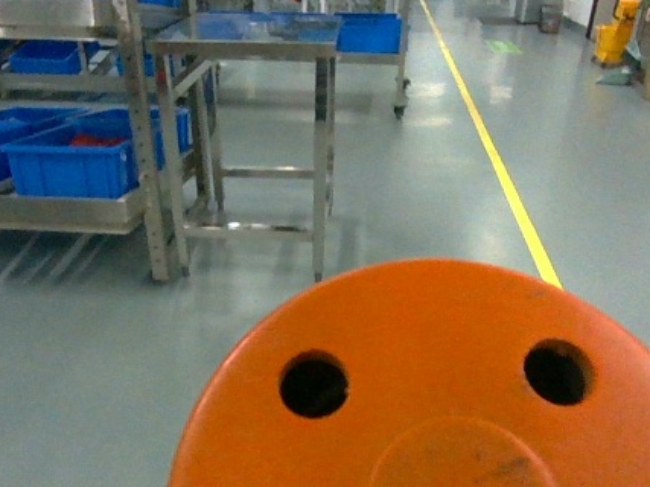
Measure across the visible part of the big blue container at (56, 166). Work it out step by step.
Actual size ~ 36.6 cm
Edges: (12, 176), (134, 149)
Apparent size = sqrt((134 - 12)**2 + (176 - 149)**2) = 125 px
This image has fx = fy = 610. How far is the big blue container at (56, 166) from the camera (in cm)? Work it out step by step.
Distance = focal length * actual size / apparent size = 610 * 36.6 / 125 = 178.6 cm
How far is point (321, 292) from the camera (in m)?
0.09
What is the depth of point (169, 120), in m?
1.86
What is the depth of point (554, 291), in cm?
8.7
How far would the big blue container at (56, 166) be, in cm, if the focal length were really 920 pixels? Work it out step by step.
Distance = focal length * actual size / apparent size = 920 * 36.6 / 125 = 269.4 cm
